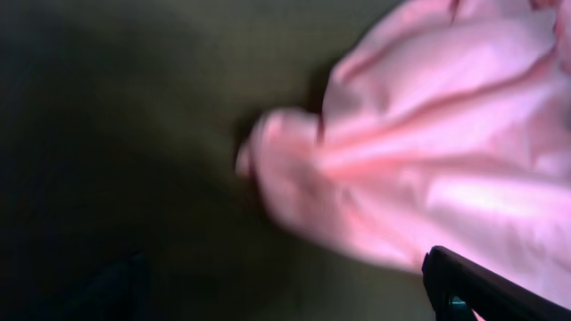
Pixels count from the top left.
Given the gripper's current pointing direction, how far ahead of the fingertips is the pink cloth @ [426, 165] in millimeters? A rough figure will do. 88 millimeters
